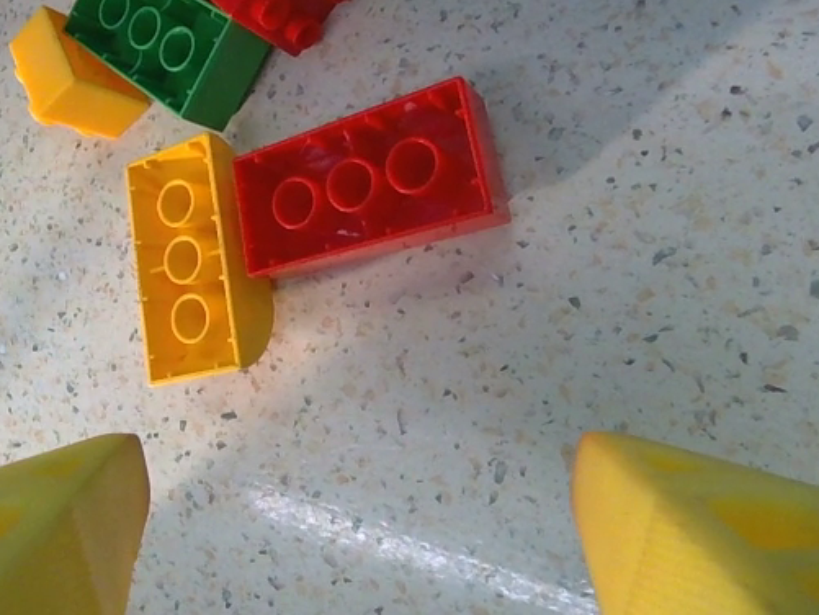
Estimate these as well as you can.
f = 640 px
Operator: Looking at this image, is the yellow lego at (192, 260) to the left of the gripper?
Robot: Yes
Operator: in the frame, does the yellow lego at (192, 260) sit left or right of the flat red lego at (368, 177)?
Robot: left
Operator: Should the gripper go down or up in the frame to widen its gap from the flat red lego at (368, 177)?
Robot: down
